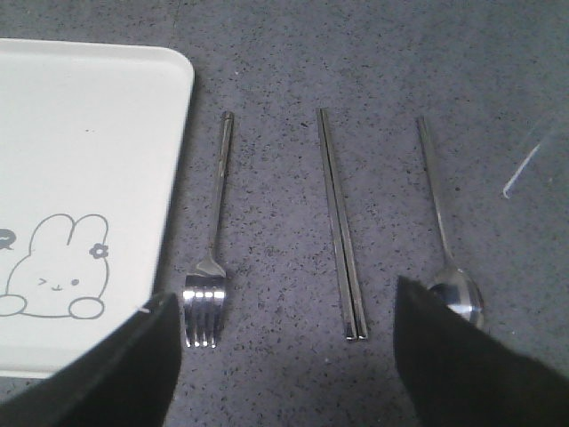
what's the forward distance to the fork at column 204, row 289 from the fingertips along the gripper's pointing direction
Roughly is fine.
5in

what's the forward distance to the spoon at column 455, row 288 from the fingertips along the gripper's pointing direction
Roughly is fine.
6in

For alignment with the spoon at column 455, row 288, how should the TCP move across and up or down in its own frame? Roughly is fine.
right: 4in / down: 3in

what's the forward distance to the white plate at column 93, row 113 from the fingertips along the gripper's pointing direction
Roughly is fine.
10in

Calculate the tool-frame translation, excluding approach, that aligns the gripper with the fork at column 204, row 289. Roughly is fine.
left: 2in / down: 3in

